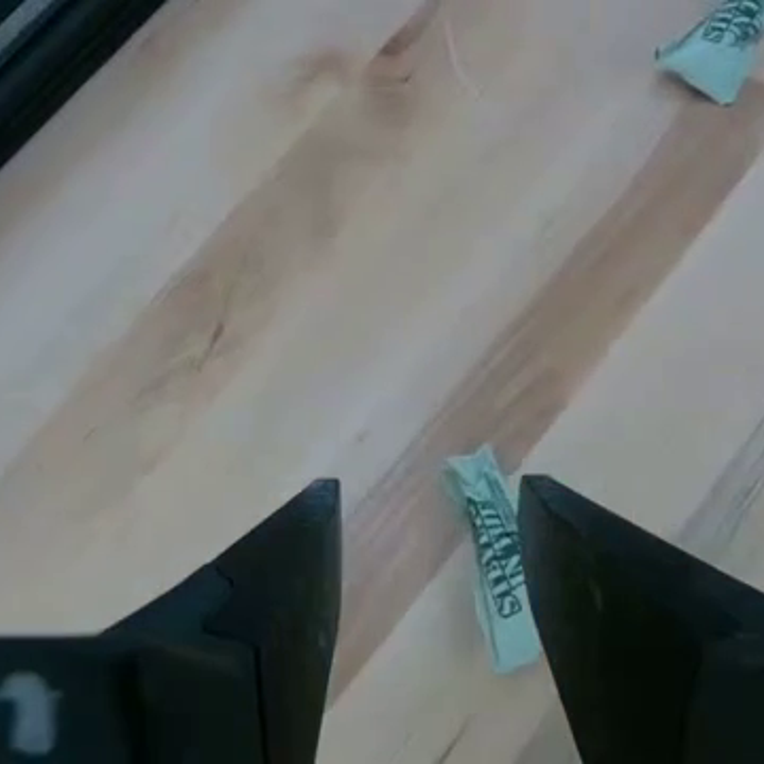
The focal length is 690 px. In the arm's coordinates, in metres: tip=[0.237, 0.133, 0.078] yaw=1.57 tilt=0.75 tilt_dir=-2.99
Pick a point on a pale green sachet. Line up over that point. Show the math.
Pale green sachet: pixel (476, 480)
Where the gripper would land: (457, 578)
Offset right in the picture ~ 0.007 m
Offset up in the picture ~ 0.026 m
Picture right, in the arm's axes = (cos(yaw), sin(yaw)) = (cos(1.57), sin(1.57)) = (0.001, 1.000)
Picture up, in the arm's axes = (-sin(yaw), cos(yaw)) = (-1.000, 0.001)
Move = offset right * picture right + offset up * picture up = 0.007 * (0.001, 1.000) + 0.026 * (-1.000, 0.001) = (-0.026, 0.007) m
Target = tip + move = (0.237, 0.133) + (-0.026, 0.007) = (0.211, 0.140) m
Length of the move = sqrt((-0.026)**2 + 0.007**2) = 0.027 m
Lined up before moving (within 0.02 m)? 0.027 >= 0.02, so no
